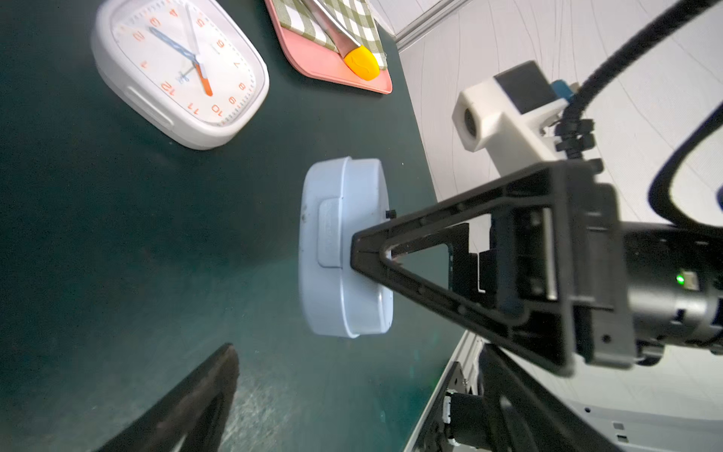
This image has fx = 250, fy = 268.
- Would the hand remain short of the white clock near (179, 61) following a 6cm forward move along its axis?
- yes
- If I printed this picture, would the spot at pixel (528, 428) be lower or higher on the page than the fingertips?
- lower
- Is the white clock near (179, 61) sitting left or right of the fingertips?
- left
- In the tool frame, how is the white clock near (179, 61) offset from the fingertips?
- left: 11.3cm, up: 9.9cm and forward: 12.1cm
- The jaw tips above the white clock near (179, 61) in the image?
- no
